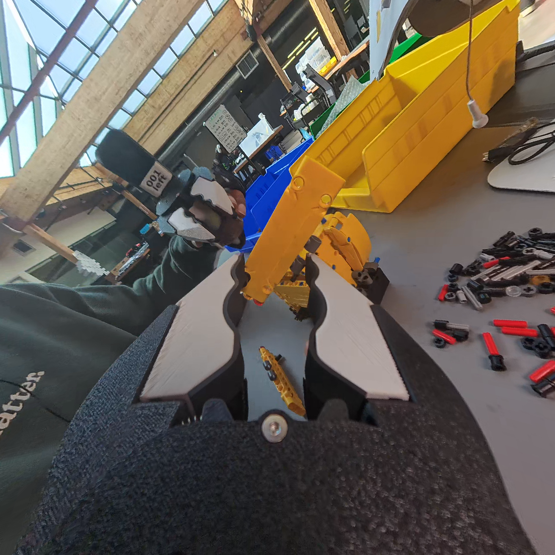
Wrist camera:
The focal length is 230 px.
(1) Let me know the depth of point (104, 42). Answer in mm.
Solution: About 4871 millimetres
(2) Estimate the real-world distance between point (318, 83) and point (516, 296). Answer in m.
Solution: About 3.790 metres
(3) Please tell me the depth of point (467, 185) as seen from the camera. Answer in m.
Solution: About 0.269 metres
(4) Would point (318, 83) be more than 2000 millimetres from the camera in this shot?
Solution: Yes
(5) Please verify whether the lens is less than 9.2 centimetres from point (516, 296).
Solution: No
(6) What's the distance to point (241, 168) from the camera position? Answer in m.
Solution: About 2.753 metres
